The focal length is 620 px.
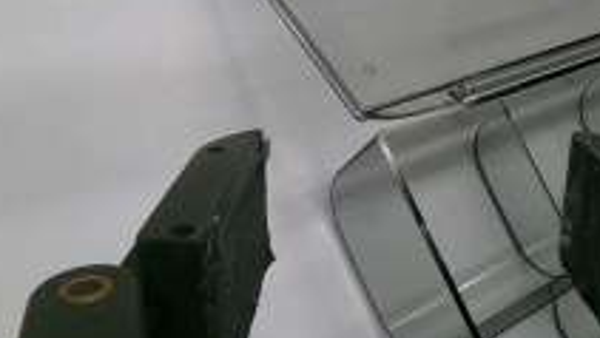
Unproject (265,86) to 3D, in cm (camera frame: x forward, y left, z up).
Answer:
(19.9, 1.0, 2.6)

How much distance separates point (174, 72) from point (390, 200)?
0.079 m

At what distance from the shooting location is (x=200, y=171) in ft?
0.301

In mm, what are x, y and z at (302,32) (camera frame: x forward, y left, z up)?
(174, -1, 38)

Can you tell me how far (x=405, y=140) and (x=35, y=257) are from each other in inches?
4.60

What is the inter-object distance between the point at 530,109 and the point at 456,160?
1.76 inches

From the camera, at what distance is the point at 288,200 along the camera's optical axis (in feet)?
0.620

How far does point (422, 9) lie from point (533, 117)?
6.0cm

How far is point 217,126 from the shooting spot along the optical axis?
189mm

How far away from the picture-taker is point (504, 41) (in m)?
0.195

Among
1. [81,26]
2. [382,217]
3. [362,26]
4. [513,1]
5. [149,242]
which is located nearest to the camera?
[149,242]

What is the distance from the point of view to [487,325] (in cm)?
18.6

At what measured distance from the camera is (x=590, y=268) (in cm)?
9.6

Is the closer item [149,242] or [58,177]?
[149,242]

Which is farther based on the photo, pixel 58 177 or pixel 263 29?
pixel 263 29

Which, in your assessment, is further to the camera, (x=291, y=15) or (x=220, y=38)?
(x=220, y=38)

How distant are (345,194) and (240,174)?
3.67 inches

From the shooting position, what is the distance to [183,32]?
196 mm

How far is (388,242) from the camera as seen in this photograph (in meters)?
0.166

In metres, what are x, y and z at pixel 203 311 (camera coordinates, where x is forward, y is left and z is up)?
(0.074, 0.011, -0.017)

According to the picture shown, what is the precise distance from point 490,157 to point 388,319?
0.073 m

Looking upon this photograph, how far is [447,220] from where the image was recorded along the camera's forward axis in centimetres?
20.4

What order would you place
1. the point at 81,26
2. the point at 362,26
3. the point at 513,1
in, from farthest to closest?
1. the point at 513,1
2. the point at 362,26
3. the point at 81,26
